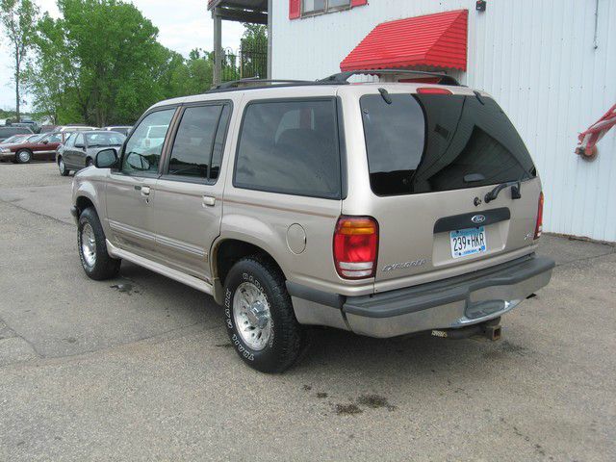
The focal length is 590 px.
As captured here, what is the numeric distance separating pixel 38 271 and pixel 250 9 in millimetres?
11965

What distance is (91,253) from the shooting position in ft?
21.0

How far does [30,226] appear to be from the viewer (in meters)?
10.1

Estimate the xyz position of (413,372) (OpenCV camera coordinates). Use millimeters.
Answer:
(726, 972, 4055)

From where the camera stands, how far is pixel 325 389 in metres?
3.80

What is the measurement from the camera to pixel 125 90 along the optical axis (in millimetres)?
52125

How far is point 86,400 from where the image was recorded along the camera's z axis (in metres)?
3.64

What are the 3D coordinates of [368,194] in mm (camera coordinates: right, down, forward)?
(333, -200, 3258)

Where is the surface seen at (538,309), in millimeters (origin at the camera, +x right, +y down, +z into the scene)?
(2118, 721, 5406)

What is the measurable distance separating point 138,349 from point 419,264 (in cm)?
229

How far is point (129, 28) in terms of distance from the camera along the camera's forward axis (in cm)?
5144

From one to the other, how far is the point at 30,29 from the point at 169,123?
2458 inches

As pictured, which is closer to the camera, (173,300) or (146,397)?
(146,397)

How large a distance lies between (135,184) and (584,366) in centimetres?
387

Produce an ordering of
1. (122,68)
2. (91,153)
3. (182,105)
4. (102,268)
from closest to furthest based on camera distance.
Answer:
(182,105), (102,268), (91,153), (122,68)

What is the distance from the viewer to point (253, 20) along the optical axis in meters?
17.2

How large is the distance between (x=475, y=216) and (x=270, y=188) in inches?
51.6

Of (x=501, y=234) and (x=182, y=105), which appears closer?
(x=501, y=234)

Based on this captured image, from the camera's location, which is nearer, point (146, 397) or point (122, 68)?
point (146, 397)

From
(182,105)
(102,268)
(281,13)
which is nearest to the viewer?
(182,105)

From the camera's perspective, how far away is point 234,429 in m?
3.30

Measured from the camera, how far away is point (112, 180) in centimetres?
561

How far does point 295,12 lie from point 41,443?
470 inches
